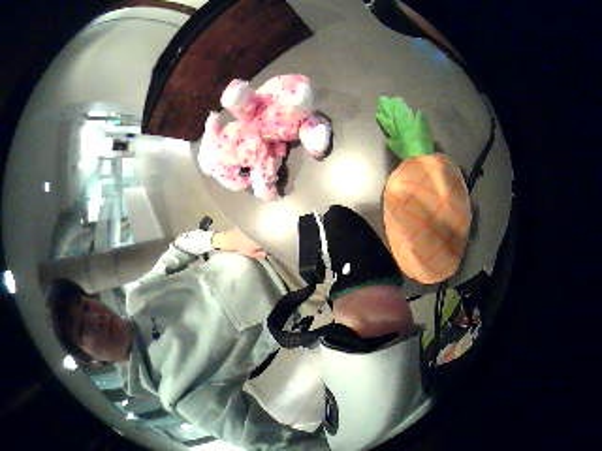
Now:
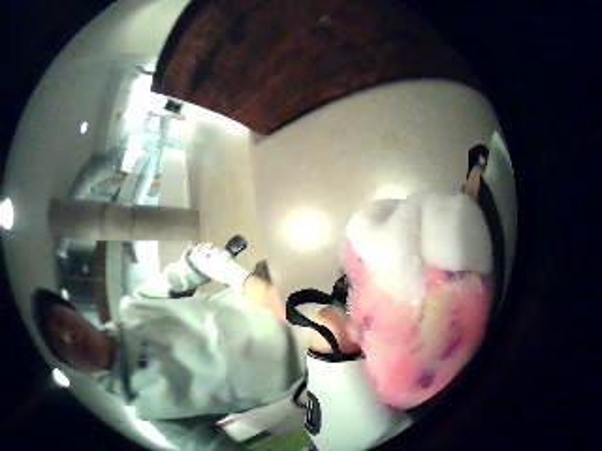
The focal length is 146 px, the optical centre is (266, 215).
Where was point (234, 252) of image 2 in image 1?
[206, 228]
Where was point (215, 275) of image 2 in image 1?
[194, 247]
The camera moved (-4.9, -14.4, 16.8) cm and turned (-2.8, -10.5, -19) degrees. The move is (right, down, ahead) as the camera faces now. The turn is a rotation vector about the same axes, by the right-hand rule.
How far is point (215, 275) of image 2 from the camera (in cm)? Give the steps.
Match in image 1: (194, 247)
Lens distortion: too large to triangulate
Estimated depth: about 35.5 cm
